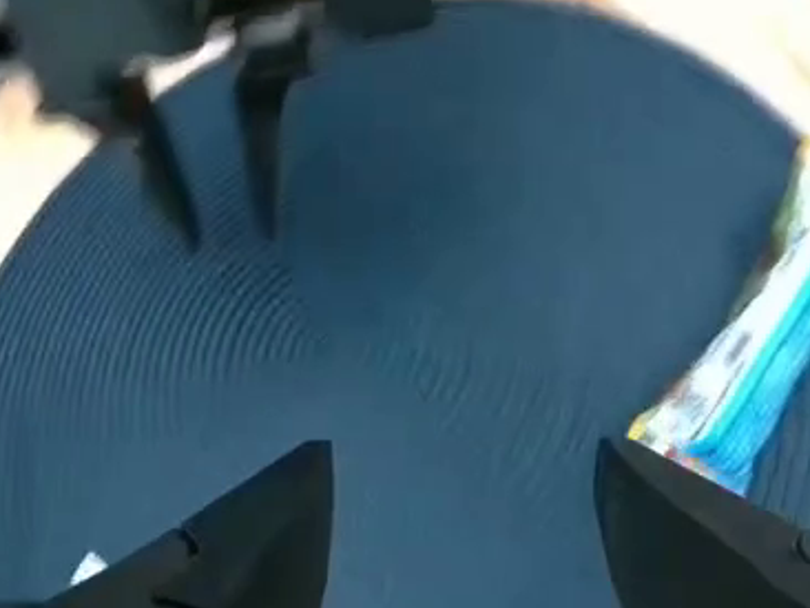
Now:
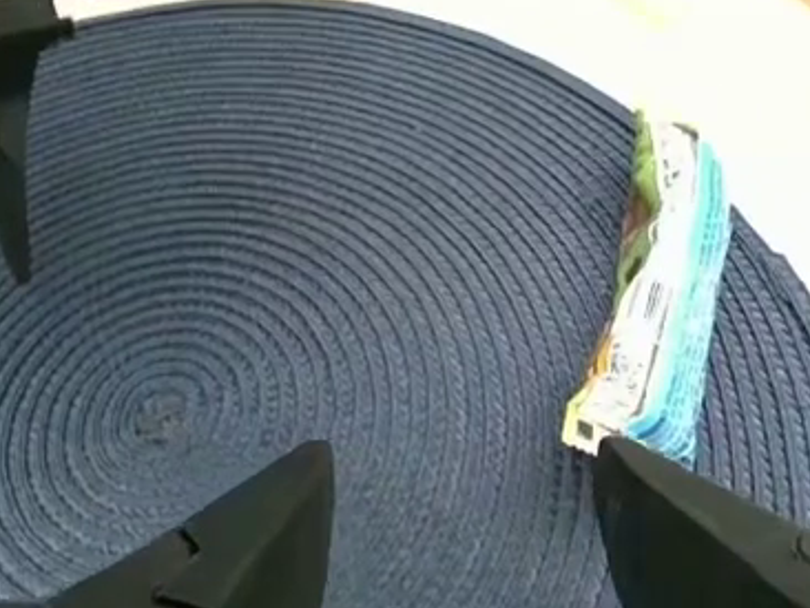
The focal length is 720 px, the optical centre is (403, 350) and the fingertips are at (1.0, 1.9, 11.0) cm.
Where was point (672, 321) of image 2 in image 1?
[750, 368]
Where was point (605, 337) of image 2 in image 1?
[687, 368]
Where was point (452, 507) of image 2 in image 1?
[533, 484]
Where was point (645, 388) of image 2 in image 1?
[707, 418]
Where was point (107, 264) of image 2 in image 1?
[335, 227]
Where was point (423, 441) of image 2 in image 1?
[527, 419]
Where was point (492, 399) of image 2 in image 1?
[593, 395]
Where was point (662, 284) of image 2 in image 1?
[751, 333]
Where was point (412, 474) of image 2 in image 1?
[510, 447]
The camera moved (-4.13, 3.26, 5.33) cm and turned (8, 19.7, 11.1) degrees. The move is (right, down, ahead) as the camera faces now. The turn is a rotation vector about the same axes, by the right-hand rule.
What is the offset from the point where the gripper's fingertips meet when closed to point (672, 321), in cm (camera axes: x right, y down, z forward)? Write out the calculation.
In image 1: (750, 368)
Lens distortion: small
Without the rotation = (750, 368) rotated by (-8, -19.7, -11.1) degrees = (488, 424)
Shift in x = 488 - 672 = -184 px
Pixels from centre = 488 - 403 = 85 px
Depth = (focal length * move right - pixels from centre * move ahead) / shift = (720 * (-4.13) - 85 * 5.33) / (-184) = (-2973.6 - 453.05) / (-184) = -3426.65 / (-184) = 18.6 cm
Right of the camera = (x - centre x) * depth / focal length = (672 - 403) * 18.6 / 720 = 6.9 cm
Down from the camera = (y - centre y) * depth / focal length = (321 - 350) * 18.6 / 720 = -0.7 cm
Offset = (right, down, depth) - fingertips = (6.9, -0.7, 18.6) - (1.0, 1.9, 11.0) = (5.9, -2.6, 7.6) cm
Between the fingers? no
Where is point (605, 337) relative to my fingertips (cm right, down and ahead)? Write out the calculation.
In image 1: (687, 368)
Lens distortion: small
Without the rotation = (687, 368) rotated by (-8, -19.7, -11.1) degrees = (436, 436)
Shift in x = 436 - 605 = -169 px
Pixels from centre = 436 - 403 = 33 px
Depth = (focal length * move right - pixels from centre * move ahead) / shift = (720 * (-4.13) - 33 * 5.33) / (-169) = (-2973.6 - 175.89) / (-169) = -3149.49 / (-169) = 18.6 cm
Right of the camera = (x - centre x) * depth / focal length = (605 - 403) * 18.6 / 720 = 5.2 cm
Down from the camera = (y - centre y) * depth / focal length = (337 - 350) * 18.6 / 720 = -0.3 cm
Offset = (right, down, depth) - fingertips = (5.2, -0.3, 18.6) - (1.0, 1.9, 11.0) = (4.2, -2.2, 7.6) cm
Between the fingers? no
